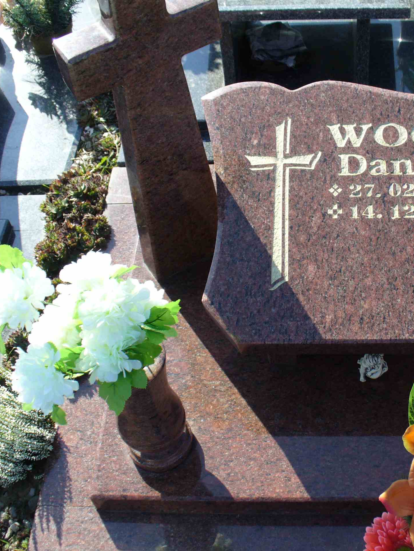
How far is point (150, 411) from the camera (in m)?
1.137
